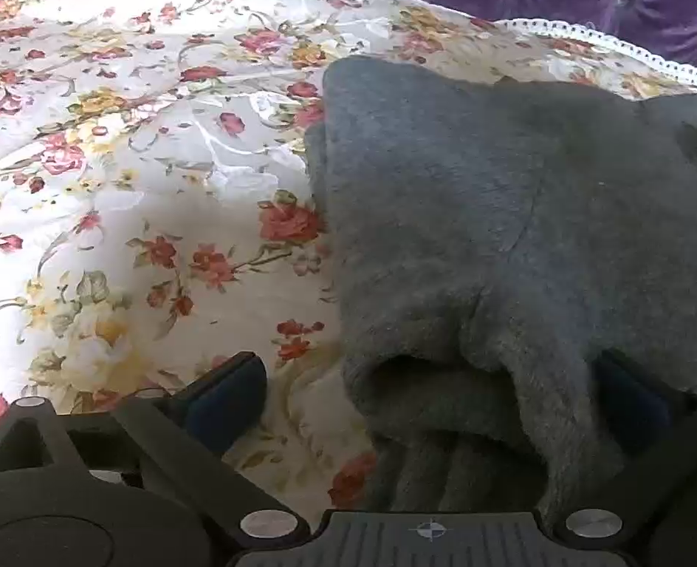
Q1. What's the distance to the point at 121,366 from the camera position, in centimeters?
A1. 13.9 centimeters

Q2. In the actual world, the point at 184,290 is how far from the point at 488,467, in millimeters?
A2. 101 millimeters

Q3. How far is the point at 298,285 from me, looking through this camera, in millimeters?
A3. 172 millimeters

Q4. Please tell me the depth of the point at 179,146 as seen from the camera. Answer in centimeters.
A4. 20.2 centimeters

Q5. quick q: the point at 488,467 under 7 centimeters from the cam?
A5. no

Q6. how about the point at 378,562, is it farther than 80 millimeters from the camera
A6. no

